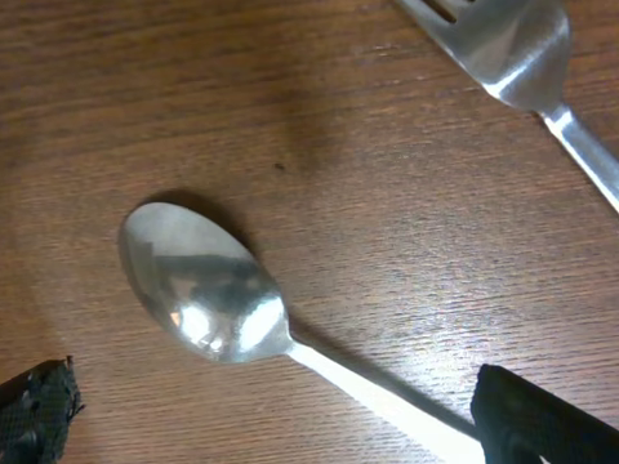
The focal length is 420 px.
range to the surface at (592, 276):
0.160 m
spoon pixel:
(203, 299)
